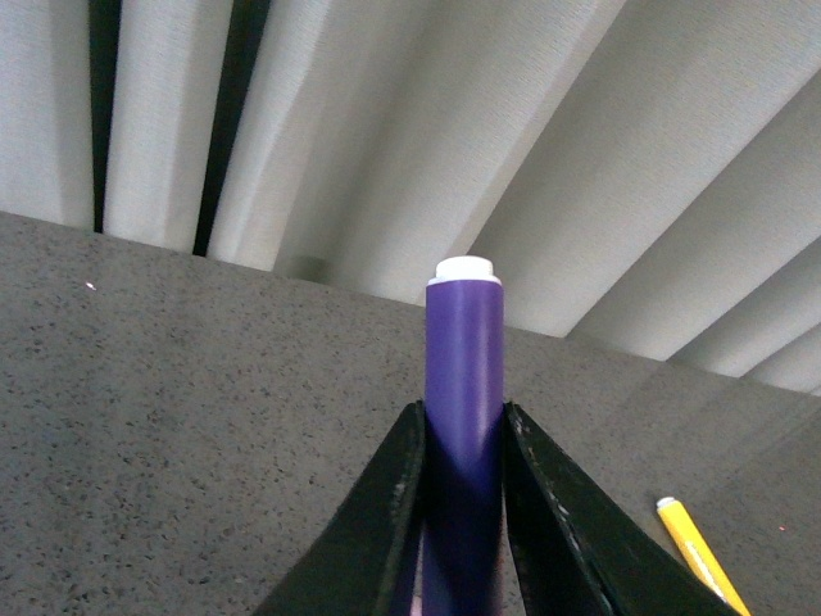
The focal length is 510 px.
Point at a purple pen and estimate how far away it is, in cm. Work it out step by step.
Pixel: (466, 295)
Opposite edges: (429, 436), (500, 436)
Span in pixels = 500 − 429 = 71 px
Physical span ≈ 1.2 cm
Depth = focal length × physical span / span in pixels = 510 × 1.2 / 71 = 8.6 cm
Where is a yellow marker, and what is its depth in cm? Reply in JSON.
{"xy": [680, 525], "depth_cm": 33.4}
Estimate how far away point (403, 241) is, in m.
0.376
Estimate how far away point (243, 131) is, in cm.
29.1
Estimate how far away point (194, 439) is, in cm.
24.2
